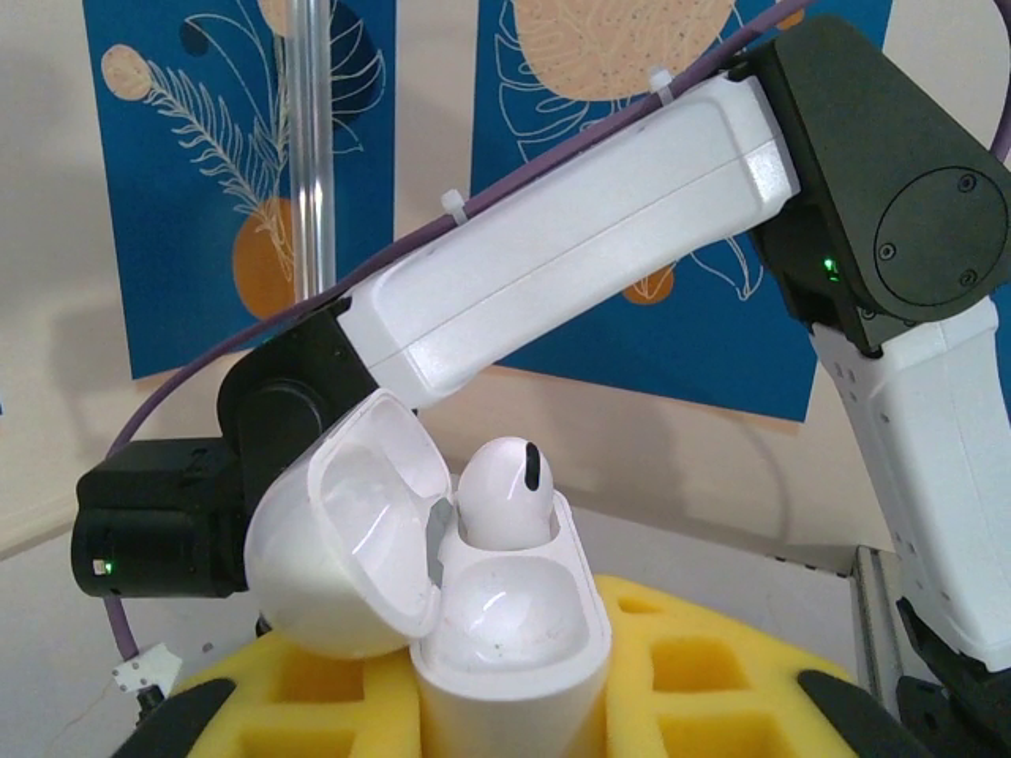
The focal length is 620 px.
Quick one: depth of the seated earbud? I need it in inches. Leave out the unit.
3

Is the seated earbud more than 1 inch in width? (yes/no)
No

